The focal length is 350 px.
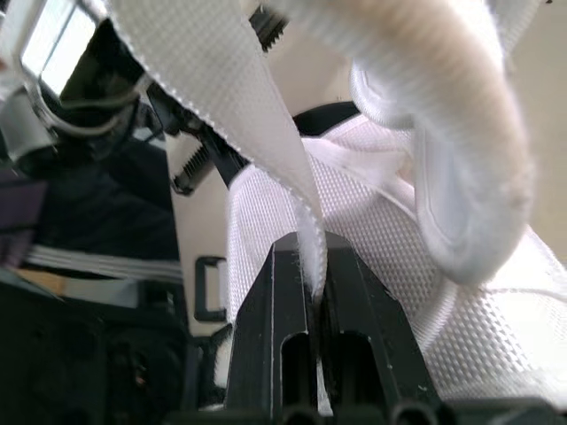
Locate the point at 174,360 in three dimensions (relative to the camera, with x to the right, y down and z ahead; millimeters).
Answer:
(-107, 142, 332)

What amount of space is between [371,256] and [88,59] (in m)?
0.110

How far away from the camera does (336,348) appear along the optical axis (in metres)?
0.060

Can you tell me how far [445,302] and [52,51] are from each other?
0.447 feet

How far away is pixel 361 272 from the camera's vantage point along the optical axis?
6.7 centimetres

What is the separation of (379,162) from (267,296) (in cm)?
5.7

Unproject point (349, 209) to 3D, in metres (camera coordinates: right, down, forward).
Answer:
(0.019, -0.001, 0.103)

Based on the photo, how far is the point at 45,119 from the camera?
259 mm

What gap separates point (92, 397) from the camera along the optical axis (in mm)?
248

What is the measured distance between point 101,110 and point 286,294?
257mm

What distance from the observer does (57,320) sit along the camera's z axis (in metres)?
0.257

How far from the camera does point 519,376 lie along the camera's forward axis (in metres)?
0.066

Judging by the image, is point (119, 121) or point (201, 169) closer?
point (201, 169)

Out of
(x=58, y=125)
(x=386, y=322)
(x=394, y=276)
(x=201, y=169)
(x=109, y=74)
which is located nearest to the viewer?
(x=386, y=322)

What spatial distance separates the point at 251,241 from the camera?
12.1cm

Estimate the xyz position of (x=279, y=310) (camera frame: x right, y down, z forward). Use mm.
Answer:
(-1, 17, 62)

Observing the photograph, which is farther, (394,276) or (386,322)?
(394,276)

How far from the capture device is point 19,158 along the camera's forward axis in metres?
0.274

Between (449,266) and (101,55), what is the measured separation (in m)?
0.124

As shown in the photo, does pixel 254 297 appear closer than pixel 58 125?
Yes

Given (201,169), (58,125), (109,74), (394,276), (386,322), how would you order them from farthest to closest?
(58,125)
(201,169)
(109,74)
(394,276)
(386,322)

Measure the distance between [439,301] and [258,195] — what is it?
0.067 metres

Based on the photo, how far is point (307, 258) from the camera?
0.070m
